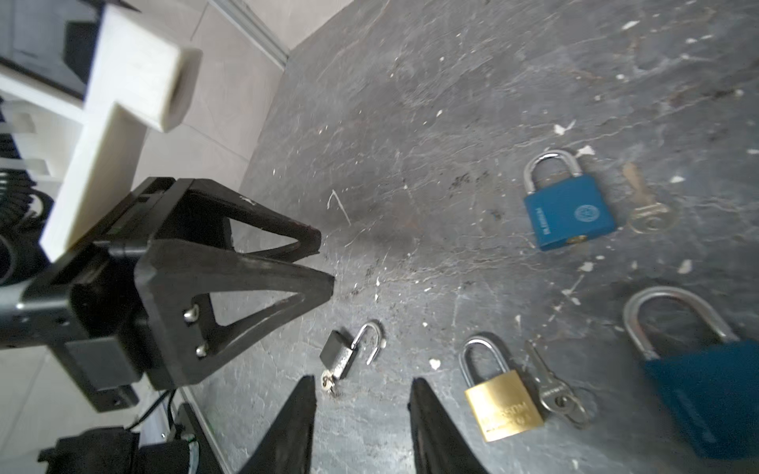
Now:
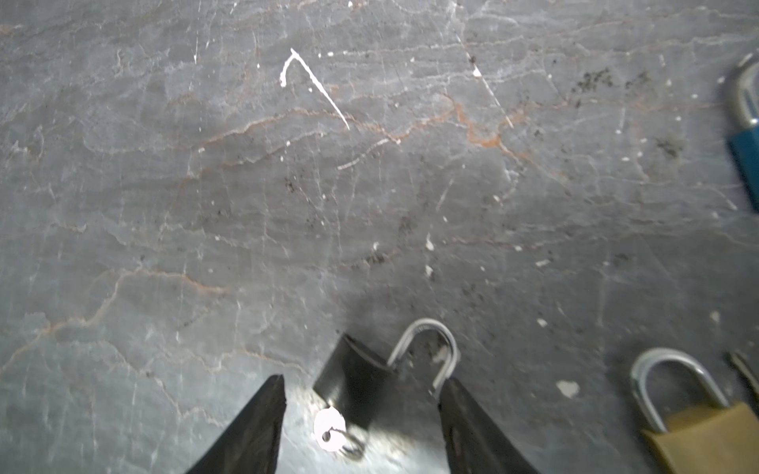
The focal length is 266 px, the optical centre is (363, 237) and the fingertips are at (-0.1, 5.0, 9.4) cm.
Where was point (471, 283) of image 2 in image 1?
[394, 302]
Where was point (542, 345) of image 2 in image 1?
[424, 337]
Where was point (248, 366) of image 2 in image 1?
[302, 349]
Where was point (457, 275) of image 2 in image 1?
[388, 298]
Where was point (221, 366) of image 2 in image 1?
[293, 349]
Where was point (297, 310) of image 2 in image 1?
[322, 320]
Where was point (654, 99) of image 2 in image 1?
[491, 185]
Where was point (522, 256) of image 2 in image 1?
[418, 286]
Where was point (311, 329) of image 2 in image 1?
[327, 330]
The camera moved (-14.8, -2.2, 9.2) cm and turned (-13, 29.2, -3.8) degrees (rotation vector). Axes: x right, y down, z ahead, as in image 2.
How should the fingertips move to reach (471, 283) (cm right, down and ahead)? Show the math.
Match in image 1: (394, 302)
Lens distortion: small
Corrected for the turn = (394, 302) rotated by (13, -29.2, 3.8) degrees = (251, 239)
Parallax in x = 251 - 471 = -220 px
Pixels from centre = 251 - 363 = -112 px
Depth = (focal length × move right - pixels from centre × move ahead) / parallax = (266 × (-14.8) - (-112) × 9.2) / (-220) = (-3936.8 - (-1030.4)) / (-220) = -2906.4 / (-220) = 13.2 cm
Right of the camera ≈ 5.4 cm
Down from the camera ≈ 2.1 cm
Offset = (right, down, depth) - fingertips = (5.4, 2.1, 13.2) - (-0.1, 5.0, 9.4) = (5.5, -2.9, 3.8) cm
Would the fingertips close on that exact spot? no
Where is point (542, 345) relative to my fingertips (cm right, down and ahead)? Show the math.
Match in image 1: (424, 337)
Lens distortion: small
Corrected for the turn = (424, 337) rotated by (13, -29.2, 3.8) degrees = (281, 272)
Parallax in x = 281 - 542 = -261 px
Pixels from centre = 281 - 363 = -82 px
Depth = (focal length × move right - pixels from centre × move ahead) / parallax = (266 × (-14.8) - (-82) × 9.2) / (-261) = (-3936.8 - (-754.4)) / (-261) = -3182.4 / (-261) = 12.2 cm
Right of the camera ≈ 8.3 cm
Down from the camera ≈ 4.7 cm
Offset = (right, down, depth) - fingertips = (8.3, 4.7, 12.2) - (-0.1, 5.0, 9.4) = (8.4, -0.3, 2.8) cm
Would the fingertips close on that exact spot? no
